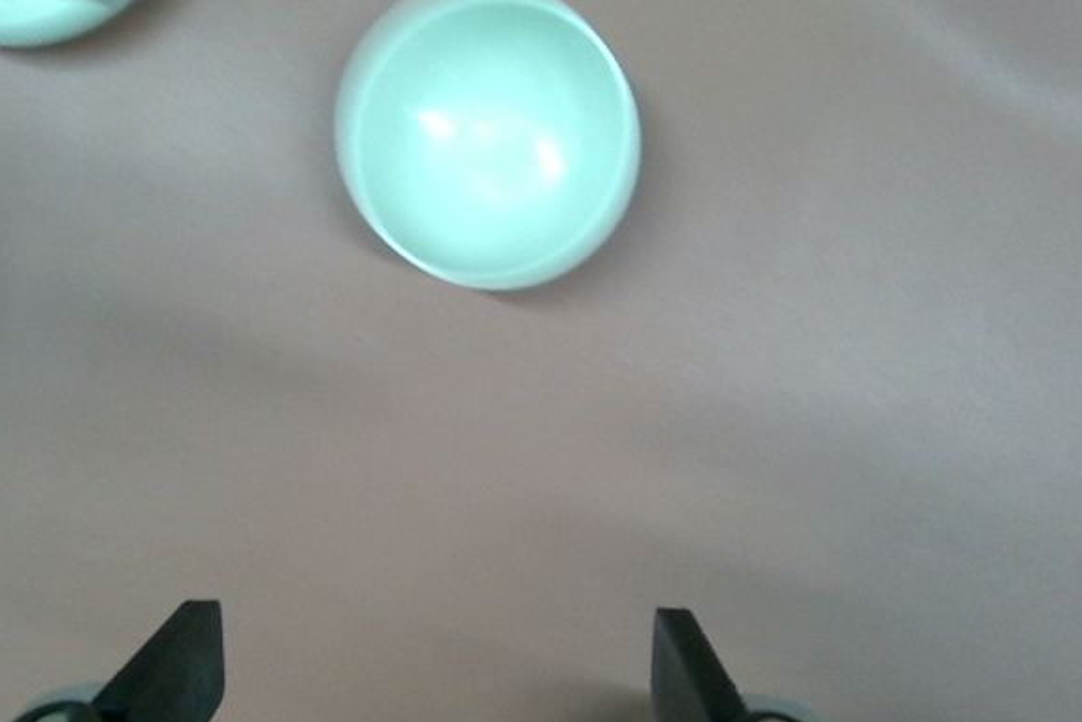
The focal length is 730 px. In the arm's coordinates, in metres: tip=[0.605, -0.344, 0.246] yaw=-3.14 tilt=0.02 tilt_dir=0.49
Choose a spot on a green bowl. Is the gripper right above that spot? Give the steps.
Green bowl: at (489, 132)
Spot straight below the gripper: (476, 436)
Error right in the picture ≈ 0.010 m
Error up in the picture ≈ 0.163 m
Picture right, in the arm's axes = (cos(yaw), sin(yaw)) = (cos(-3.14), sin(-3.14)) = (-1.000, -0.002)
Picture up, in the arm's axes = (-sin(yaw), cos(yaw)) = (0.002, -1.000)
Move = error right · picture right + error up · picture up = 0.010 · (-1.000, -0.002) + 0.163 · (0.002, -1.000) = (-0.010, -0.163) m
Goal = tip + move = (0.605, -0.344) + (-0.010, -0.163) = (0.595, -0.507) m
Length of the move = √((-0.010)² + (-0.163)²) = 0.163 m
Lined up (within 0.02 m)? 0.163 ≥ 0.02, so no
